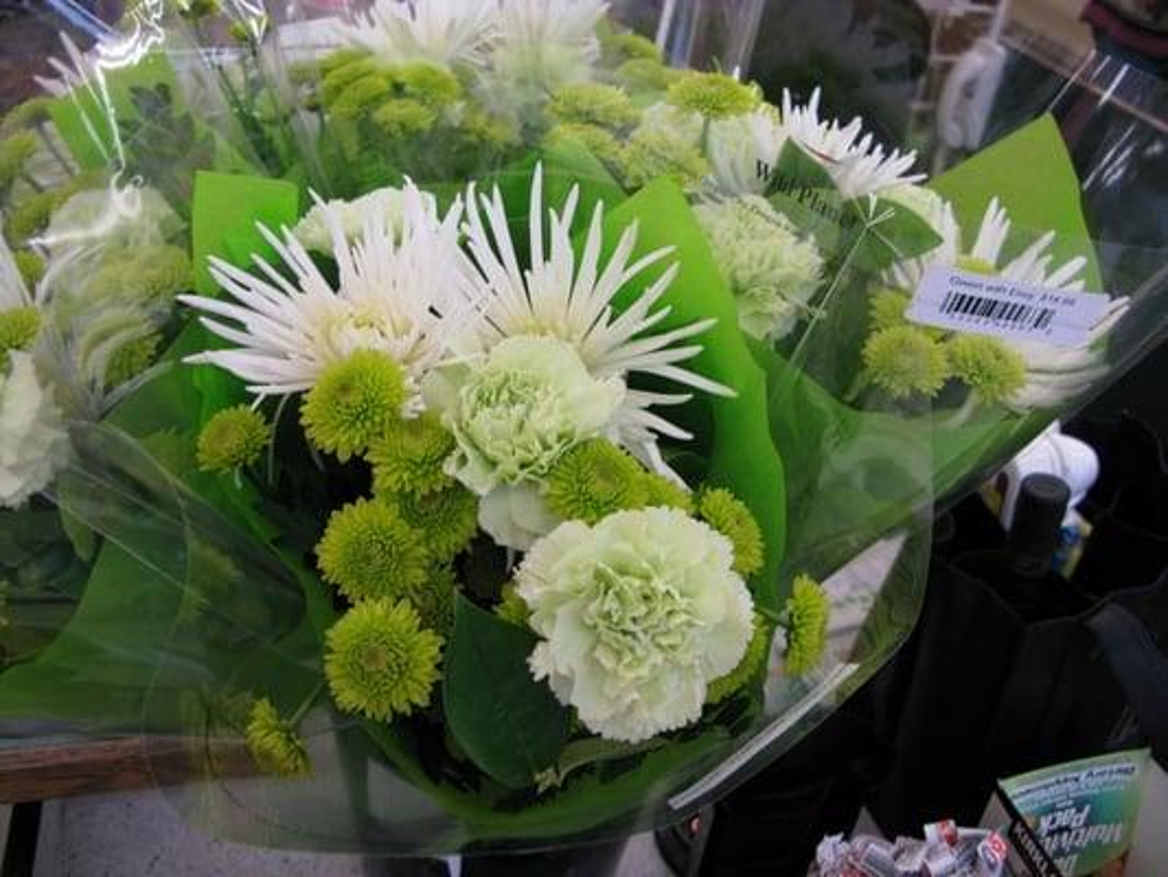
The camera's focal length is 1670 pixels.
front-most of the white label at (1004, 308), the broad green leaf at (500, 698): The broad green leaf
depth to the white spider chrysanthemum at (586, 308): 528 mm
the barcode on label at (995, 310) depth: 588 mm
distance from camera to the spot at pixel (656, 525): 484 mm
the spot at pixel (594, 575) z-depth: 478 mm
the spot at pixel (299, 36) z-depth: 774 mm
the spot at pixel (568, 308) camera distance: 529 mm
